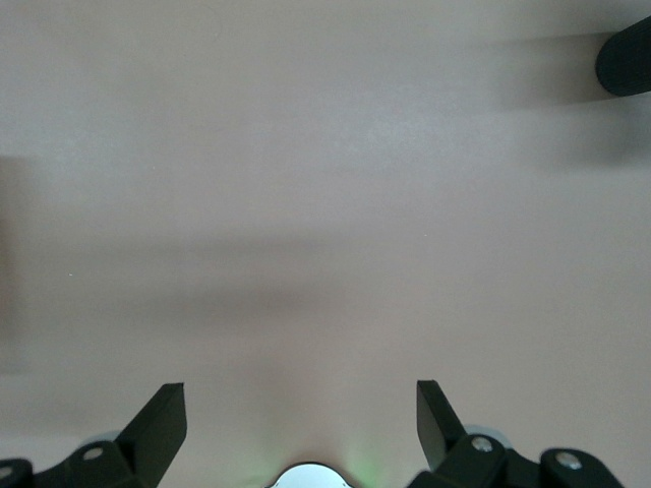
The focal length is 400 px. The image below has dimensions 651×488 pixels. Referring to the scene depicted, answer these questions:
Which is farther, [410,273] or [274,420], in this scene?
[274,420]

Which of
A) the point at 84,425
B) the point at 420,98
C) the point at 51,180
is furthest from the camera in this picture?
the point at 84,425

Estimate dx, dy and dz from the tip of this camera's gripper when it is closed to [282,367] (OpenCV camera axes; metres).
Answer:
(-0.071, 0.160, 0.544)

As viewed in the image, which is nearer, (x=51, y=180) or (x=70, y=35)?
(x=70, y=35)

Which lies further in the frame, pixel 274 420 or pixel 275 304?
pixel 274 420

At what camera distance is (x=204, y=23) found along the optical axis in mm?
602

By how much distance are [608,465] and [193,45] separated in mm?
1027

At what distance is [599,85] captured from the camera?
0.60 metres

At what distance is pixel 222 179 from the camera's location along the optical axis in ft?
2.12

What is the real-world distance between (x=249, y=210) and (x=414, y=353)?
0.38 meters

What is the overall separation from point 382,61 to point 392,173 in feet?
0.56

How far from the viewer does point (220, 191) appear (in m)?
0.65

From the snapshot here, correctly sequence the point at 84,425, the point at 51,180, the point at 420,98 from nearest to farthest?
the point at 420,98
the point at 51,180
the point at 84,425

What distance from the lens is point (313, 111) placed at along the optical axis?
62.1 centimetres

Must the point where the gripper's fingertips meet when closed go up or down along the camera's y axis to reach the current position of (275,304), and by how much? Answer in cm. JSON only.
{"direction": "down", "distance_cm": 4.3}

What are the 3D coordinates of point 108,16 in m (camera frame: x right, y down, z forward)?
(-0.341, -0.355, 0.605)

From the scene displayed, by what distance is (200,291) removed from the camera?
27.00 inches

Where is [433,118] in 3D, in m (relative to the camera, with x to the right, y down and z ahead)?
(0.166, -0.200, 0.616)

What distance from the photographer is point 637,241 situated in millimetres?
641

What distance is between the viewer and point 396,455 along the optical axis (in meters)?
0.73

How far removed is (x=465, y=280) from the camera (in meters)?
0.66

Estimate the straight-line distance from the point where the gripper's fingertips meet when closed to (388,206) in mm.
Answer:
509

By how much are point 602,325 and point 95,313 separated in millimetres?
891

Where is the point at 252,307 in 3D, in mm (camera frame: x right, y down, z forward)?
(-131, 108, 688)

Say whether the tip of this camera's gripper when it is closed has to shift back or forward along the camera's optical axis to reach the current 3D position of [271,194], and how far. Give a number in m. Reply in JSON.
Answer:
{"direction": "forward", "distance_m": 0.485}

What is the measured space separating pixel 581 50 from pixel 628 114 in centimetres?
12.4

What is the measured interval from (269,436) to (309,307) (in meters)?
0.27
